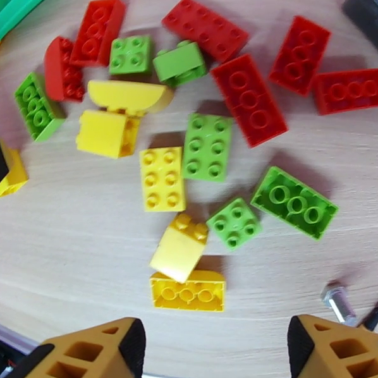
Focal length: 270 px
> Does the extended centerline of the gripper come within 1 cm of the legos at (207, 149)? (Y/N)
N
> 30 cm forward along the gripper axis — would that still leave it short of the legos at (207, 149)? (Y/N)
N
